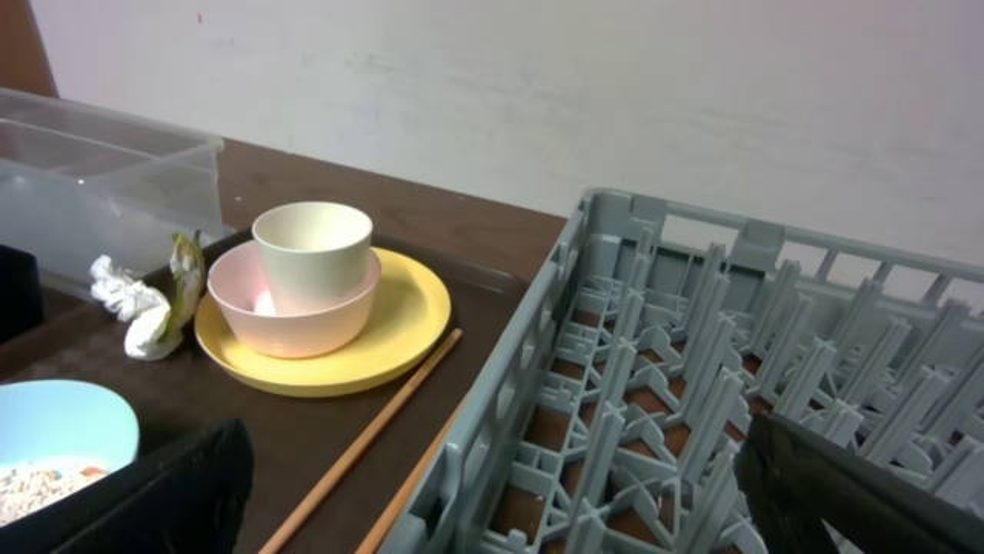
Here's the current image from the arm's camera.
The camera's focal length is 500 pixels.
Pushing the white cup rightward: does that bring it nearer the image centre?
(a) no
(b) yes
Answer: b
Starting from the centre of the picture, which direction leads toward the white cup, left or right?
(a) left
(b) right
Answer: a
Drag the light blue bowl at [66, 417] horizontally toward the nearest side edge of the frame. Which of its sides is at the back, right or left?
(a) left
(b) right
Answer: b
